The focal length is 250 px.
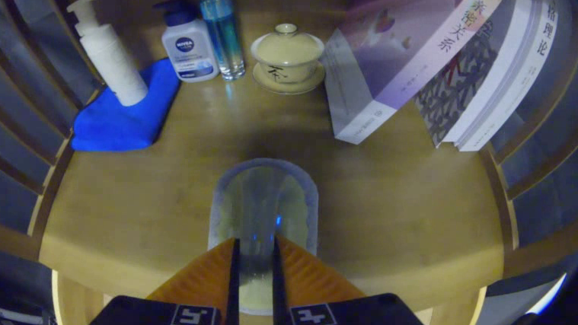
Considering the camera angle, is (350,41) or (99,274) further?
(350,41)

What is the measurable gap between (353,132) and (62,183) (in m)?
0.36

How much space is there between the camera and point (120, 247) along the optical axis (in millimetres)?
188

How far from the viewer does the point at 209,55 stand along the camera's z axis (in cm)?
26.7

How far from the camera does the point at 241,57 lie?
0.957 feet

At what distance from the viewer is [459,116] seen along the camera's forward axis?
19.7 cm

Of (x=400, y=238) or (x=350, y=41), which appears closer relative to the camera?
(x=400, y=238)

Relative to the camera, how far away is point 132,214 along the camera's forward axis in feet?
0.68

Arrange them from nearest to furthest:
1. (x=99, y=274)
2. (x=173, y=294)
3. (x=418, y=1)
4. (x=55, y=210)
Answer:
(x=173, y=294), (x=418, y=1), (x=99, y=274), (x=55, y=210)

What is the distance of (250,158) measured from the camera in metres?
0.24

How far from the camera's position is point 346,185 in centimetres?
22.8

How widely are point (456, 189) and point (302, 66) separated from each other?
22.3cm

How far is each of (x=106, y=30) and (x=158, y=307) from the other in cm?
29.5

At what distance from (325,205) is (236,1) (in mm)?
276

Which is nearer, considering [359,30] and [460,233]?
[460,233]

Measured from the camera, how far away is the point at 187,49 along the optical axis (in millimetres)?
249

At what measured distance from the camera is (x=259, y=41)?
0.26 m

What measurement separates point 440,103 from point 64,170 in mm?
465

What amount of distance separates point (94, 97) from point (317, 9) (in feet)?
1.14

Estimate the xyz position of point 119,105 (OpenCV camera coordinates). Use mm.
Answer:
(-223, -86, 267)

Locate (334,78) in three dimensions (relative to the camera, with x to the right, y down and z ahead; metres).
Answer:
(0.053, -0.106, 0.261)

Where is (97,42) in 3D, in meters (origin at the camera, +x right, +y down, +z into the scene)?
(-0.206, -0.151, 0.181)

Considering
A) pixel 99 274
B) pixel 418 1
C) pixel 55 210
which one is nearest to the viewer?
pixel 418 1
